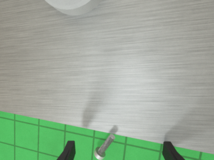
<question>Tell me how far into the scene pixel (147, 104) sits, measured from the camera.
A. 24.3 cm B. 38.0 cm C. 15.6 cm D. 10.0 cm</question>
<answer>C</answer>
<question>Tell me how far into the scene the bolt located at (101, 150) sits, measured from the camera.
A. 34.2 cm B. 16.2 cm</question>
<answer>B</answer>
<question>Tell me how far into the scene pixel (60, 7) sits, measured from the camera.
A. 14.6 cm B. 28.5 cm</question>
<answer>A</answer>
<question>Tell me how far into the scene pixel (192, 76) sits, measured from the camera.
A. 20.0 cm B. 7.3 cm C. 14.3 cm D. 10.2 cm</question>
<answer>C</answer>
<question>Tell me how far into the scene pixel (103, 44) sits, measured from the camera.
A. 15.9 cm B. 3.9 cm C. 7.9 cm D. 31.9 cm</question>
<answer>A</answer>
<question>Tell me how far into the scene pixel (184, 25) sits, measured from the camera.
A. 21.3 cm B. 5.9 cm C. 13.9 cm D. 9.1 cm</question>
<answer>C</answer>
